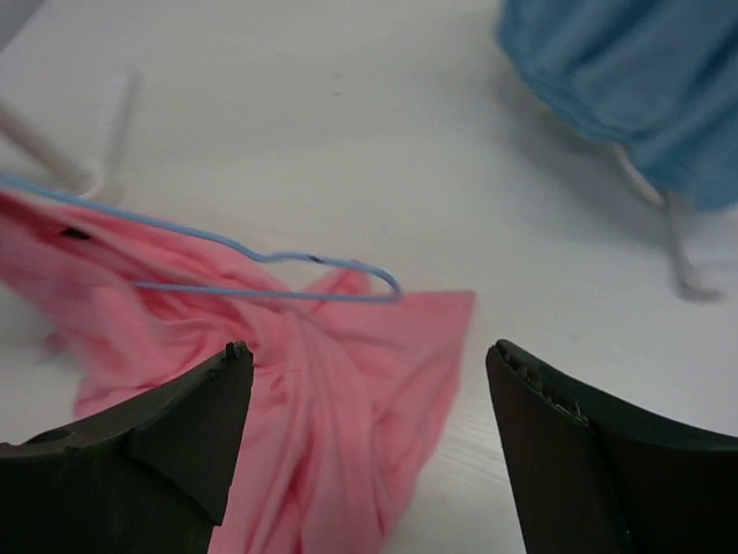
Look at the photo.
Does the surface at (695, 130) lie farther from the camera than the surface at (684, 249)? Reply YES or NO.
NO.
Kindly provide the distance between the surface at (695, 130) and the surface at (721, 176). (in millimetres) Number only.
35
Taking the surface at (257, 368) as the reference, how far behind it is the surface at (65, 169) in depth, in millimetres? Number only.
119
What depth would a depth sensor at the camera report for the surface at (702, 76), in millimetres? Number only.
222
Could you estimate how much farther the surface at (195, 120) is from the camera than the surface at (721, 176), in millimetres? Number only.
246
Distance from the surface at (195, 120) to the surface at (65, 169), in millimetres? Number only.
141
